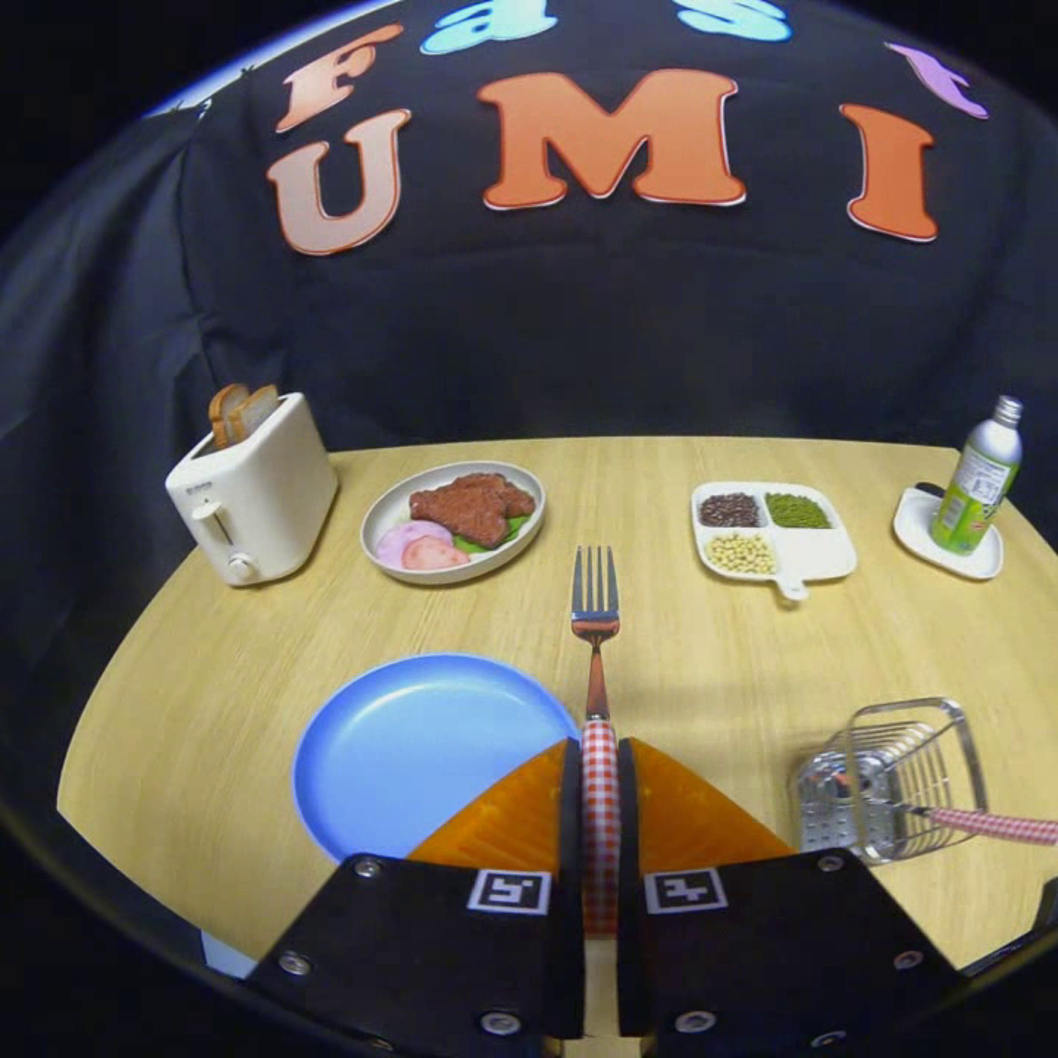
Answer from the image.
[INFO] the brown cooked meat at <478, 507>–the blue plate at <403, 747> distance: 28.3 cm
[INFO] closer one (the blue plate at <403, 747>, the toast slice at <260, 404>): the blue plate
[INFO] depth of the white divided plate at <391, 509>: 51.3 cm
